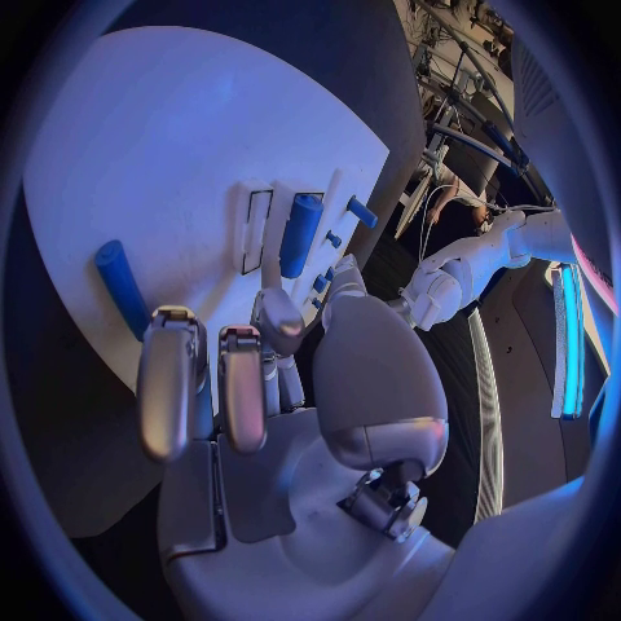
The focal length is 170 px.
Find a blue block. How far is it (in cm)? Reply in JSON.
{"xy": [307, 210], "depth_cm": 12.1}
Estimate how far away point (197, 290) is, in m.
0.115
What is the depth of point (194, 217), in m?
0.084
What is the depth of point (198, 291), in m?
0.117
